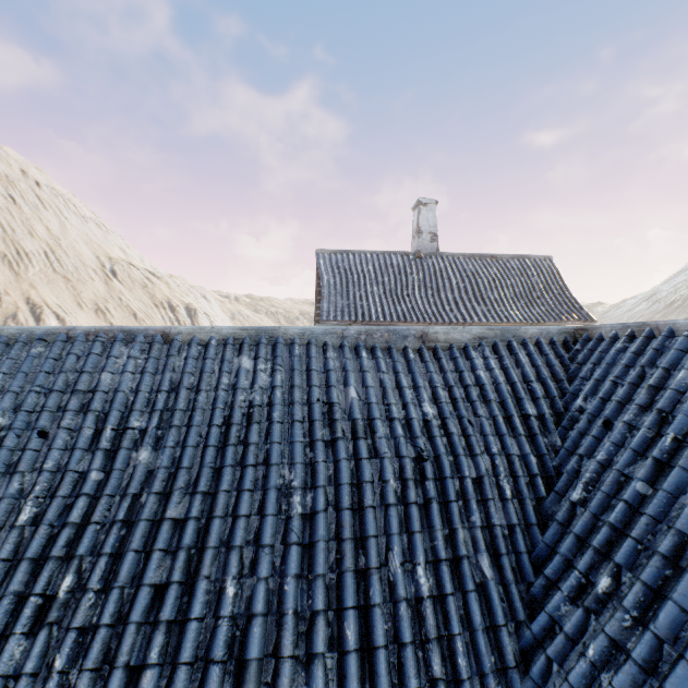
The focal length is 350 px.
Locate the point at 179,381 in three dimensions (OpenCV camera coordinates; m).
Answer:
(-1.67, 0.38, 3.54)

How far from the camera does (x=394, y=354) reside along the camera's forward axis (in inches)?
157

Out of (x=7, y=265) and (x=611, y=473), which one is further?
(x=7, y=265)

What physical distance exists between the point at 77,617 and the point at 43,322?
5584cm

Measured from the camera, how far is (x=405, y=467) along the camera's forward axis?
3160mm

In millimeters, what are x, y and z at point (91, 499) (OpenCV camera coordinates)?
(-2060, 1271, 2850)

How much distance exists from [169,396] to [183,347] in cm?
60

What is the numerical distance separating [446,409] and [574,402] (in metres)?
1.39

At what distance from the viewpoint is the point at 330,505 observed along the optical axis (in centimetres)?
297

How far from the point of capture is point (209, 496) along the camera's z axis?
2958 millimetres

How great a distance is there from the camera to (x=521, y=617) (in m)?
2.59

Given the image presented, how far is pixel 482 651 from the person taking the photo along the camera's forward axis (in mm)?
2432

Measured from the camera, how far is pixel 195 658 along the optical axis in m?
2.30

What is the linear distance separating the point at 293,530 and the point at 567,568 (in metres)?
2.13

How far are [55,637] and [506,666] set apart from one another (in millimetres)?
3038

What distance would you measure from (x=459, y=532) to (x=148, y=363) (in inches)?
131

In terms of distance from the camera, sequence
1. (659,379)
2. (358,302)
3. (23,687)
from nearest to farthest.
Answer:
(23,687) < (659,379) < (358,302)

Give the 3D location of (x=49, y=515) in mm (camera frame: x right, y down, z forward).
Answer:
(-2279, 1326, 2710)

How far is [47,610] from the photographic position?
2.41m

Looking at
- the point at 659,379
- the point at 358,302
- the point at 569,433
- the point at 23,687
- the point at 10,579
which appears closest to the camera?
the point at 23,687

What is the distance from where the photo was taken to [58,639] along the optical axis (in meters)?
2.31

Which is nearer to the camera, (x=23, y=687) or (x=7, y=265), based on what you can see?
(x=23, y=687)

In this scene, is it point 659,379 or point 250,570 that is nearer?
point 250,570
